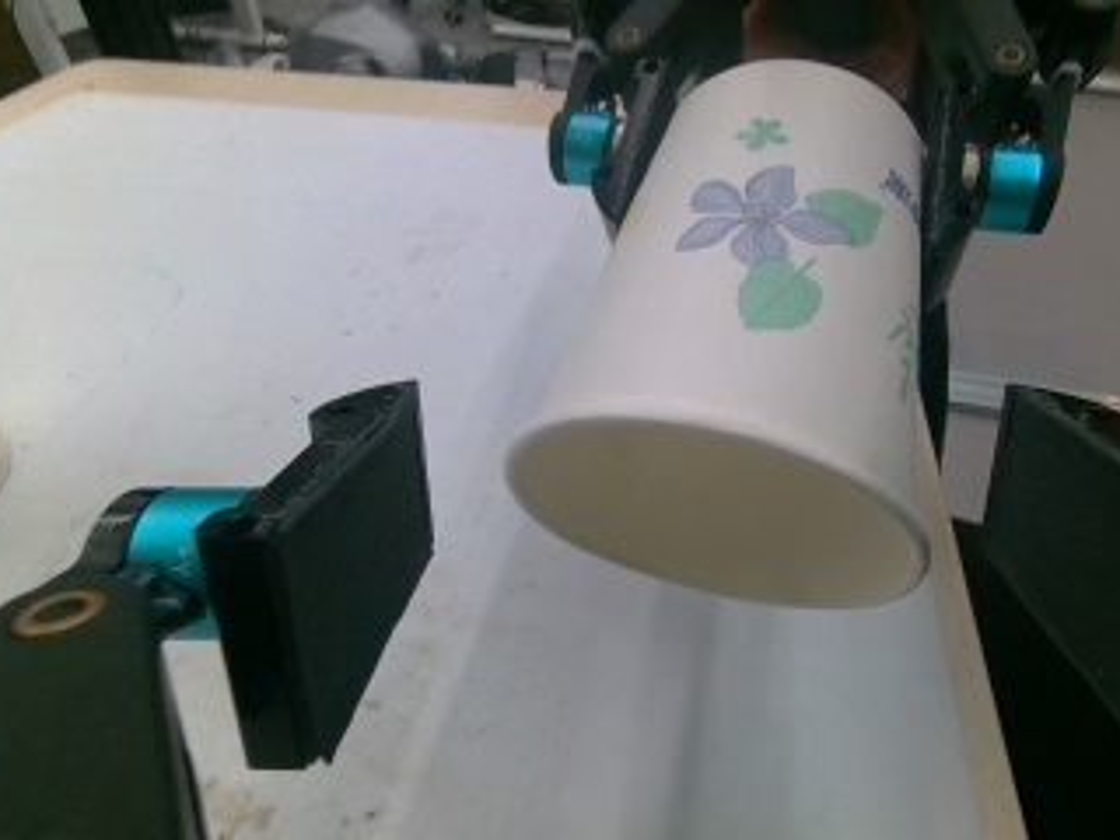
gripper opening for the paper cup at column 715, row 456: 5 cm.
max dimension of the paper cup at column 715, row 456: 9 cm.
